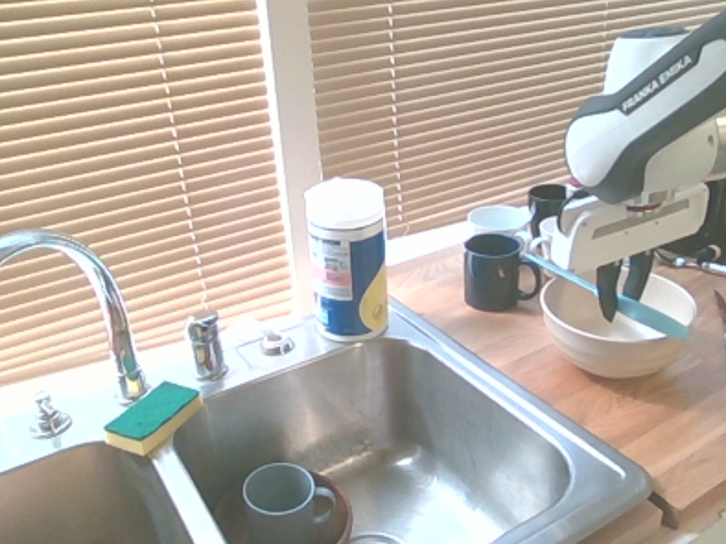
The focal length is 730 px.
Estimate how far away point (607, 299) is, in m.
0.868
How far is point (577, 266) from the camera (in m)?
0.802
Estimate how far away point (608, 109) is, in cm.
61.9
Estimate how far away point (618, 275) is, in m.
0.847
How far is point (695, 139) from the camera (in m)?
0.636
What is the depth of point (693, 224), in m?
0.851
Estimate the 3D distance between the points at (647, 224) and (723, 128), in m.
0.197
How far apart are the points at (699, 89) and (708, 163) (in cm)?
14.0
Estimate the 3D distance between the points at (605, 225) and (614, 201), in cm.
14.8
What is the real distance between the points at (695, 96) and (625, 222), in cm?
29.1
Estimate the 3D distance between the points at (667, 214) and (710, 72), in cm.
33.5
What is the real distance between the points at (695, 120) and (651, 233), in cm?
30.5
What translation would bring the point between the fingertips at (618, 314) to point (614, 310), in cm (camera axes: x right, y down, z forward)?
-1.3, -0.7, -2.4
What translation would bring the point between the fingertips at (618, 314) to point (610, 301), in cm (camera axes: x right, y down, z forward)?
-2.0, -1.9, -3.4
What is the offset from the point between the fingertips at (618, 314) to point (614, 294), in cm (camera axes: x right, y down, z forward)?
-1.7, -2.8, -3.8
